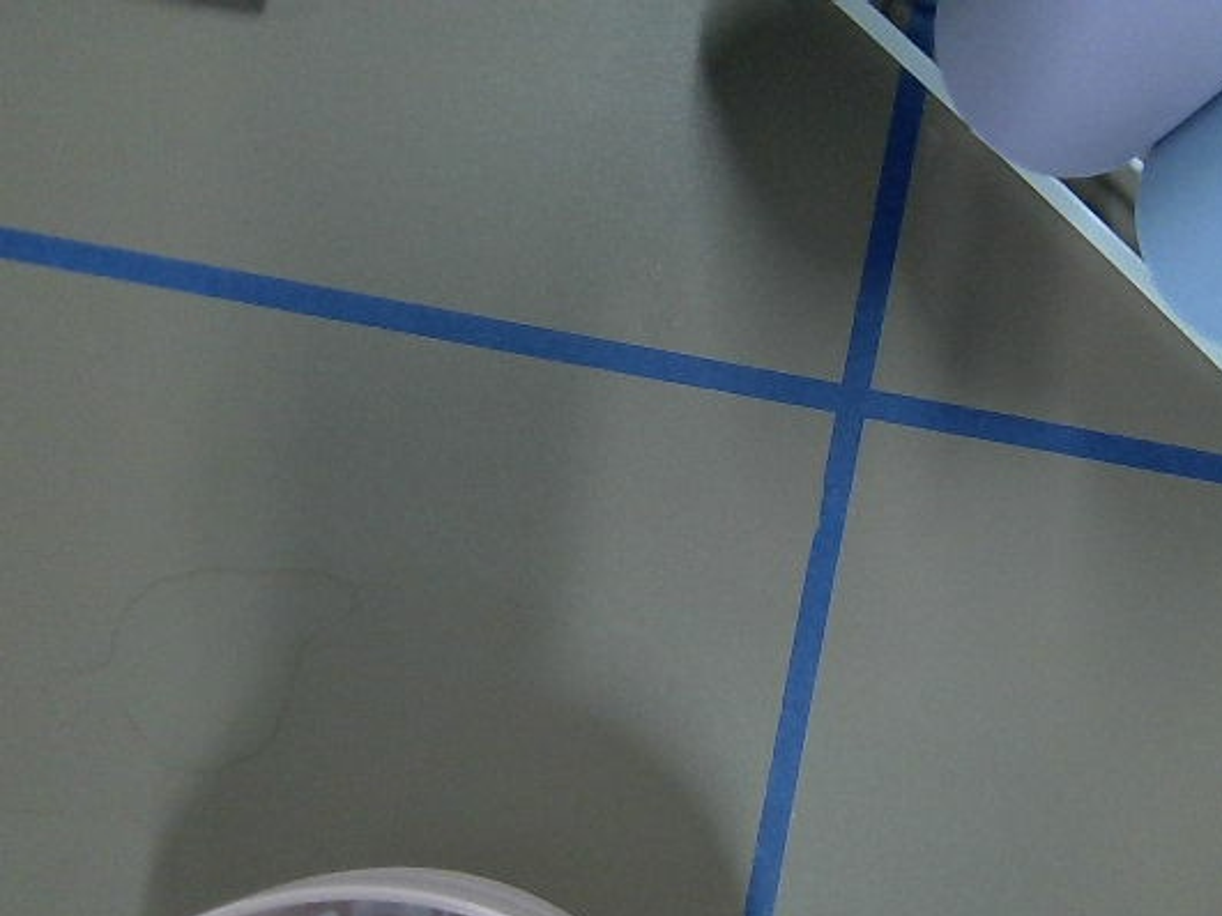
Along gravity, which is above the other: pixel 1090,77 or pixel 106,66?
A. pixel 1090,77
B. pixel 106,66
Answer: A
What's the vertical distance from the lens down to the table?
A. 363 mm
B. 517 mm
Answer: A
